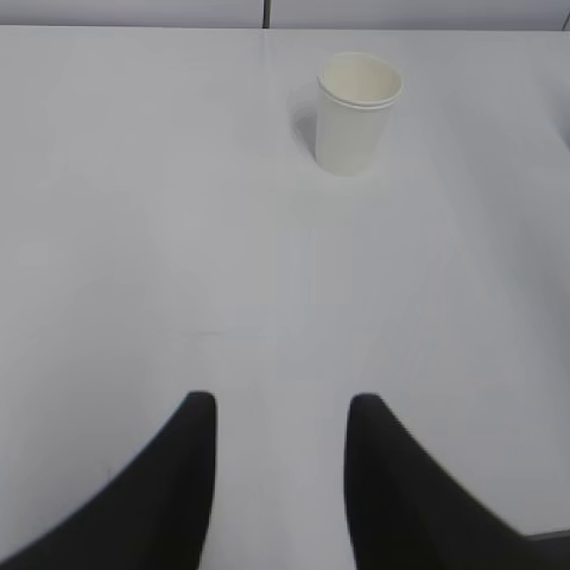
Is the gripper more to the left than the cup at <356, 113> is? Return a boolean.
True
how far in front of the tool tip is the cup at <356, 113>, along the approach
14.6 in
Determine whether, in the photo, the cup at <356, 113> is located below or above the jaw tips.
Above
